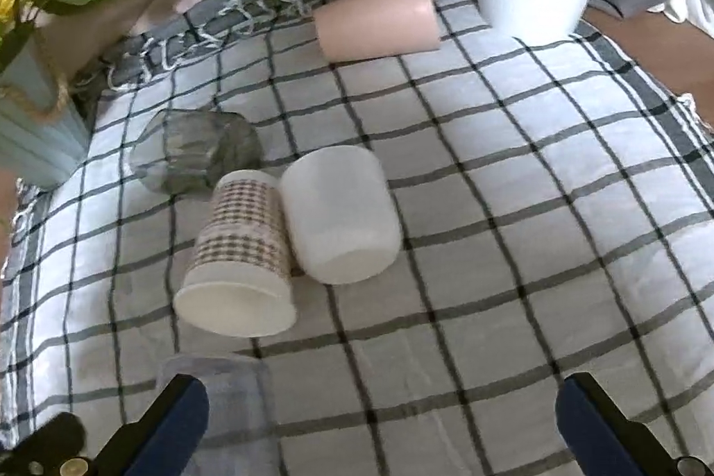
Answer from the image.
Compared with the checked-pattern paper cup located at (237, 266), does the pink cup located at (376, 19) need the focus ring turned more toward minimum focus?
No.
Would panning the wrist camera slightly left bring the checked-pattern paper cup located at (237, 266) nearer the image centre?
Yes.
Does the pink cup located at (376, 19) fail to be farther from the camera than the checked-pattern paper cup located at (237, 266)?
No.
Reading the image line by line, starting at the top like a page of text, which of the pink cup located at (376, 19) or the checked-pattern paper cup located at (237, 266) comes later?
The checked-pattern paper cup.
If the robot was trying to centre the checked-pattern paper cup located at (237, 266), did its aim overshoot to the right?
Yes.
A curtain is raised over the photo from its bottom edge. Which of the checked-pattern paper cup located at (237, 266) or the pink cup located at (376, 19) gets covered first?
The checked-pattern paper cup.
